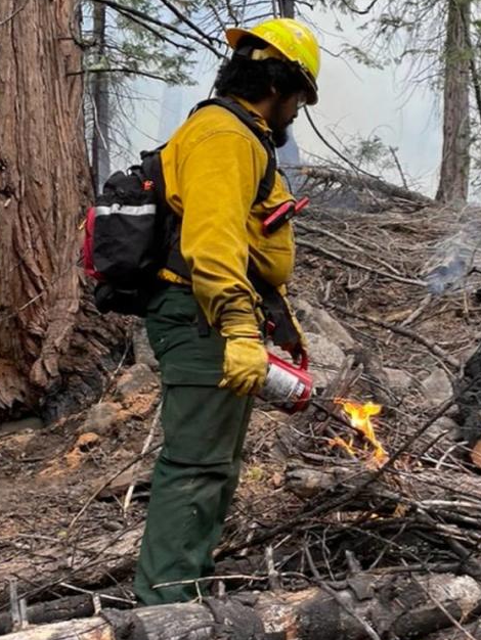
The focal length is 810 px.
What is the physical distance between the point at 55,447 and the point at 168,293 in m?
2.19

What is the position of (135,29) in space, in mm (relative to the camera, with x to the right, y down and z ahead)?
(-1288, -3640, 10536)

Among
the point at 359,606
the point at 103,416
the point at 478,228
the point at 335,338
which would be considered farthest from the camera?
the point at 478,228

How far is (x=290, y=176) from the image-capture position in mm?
11214

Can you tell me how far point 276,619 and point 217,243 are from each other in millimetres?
1234

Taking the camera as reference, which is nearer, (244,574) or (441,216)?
(244,574)

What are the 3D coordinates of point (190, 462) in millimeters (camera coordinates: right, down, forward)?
(-171, 505, 2837)

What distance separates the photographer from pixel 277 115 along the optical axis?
3091mm

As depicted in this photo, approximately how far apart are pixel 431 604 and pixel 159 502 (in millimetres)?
1023

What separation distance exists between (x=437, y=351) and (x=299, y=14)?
2839mm

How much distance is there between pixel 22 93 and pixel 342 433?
2.82 m

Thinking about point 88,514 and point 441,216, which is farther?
point 441,216

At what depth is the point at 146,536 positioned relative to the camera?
9.37ft

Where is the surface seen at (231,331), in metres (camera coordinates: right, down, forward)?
(-0.02, 0.04, 2.64)

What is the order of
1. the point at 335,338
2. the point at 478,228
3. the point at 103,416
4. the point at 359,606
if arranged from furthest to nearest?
the point at 478,228, the point at 335,338, the point at 103,416, the point at 359,606

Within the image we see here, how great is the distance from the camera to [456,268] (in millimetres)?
7846

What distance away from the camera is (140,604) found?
2773mm

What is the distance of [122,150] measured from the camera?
1208cm

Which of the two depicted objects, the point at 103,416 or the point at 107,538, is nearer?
the point at 107,538

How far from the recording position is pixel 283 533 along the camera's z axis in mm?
3199

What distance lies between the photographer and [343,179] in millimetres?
10132

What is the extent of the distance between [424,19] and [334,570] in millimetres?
8416

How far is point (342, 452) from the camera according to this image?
3.78m
